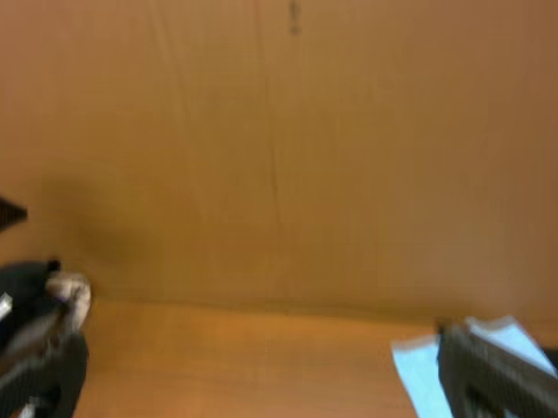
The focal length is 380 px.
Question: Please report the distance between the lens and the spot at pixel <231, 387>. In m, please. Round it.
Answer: About 0.67 metres from the camera.

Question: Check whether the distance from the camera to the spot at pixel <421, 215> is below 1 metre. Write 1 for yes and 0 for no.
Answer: 1

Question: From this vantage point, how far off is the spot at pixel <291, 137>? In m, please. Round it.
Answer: Close to 0.58 metres.

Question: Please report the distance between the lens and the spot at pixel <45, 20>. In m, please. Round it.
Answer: Somewhere near 0.53 metres.

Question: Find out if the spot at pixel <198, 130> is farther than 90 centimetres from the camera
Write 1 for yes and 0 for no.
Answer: 0

